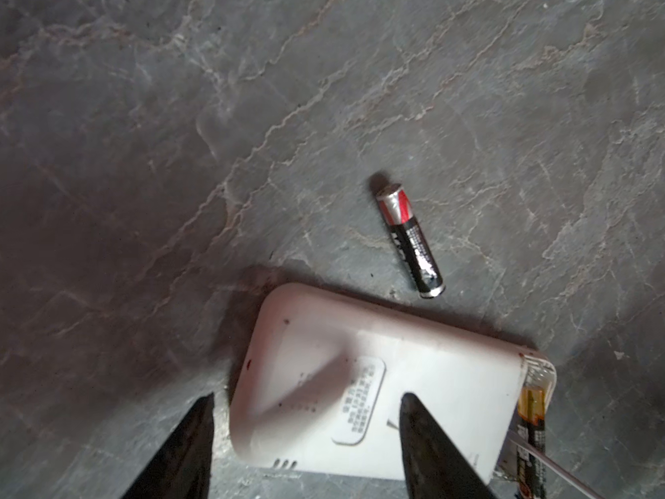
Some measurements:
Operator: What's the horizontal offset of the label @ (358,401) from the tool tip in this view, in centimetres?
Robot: Right: 1.9 cm
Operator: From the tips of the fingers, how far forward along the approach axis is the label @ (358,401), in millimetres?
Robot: 14 mm
